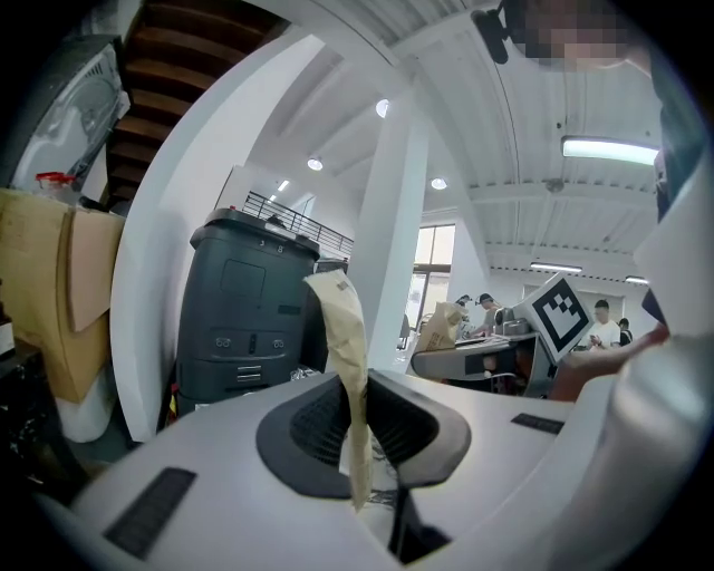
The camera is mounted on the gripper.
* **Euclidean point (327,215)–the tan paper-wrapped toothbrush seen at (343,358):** 6.39m
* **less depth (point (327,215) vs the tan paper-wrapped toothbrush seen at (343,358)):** the tan paper-wrapped toothbrush seen at (343,358)
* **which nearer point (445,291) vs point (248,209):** point (248,209)
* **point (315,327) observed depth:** 1.09m
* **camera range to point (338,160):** 4.36m
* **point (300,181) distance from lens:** 4.74m
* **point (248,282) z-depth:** 0.57m
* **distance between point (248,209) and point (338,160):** 3.18m
